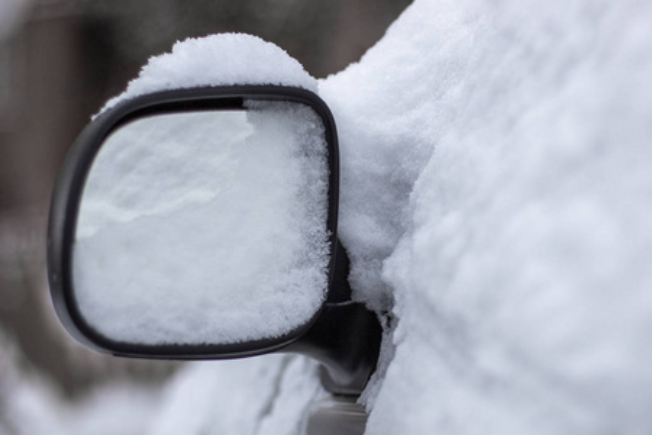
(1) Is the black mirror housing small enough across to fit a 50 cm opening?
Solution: Yes
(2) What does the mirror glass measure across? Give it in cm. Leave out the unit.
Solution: 17.1
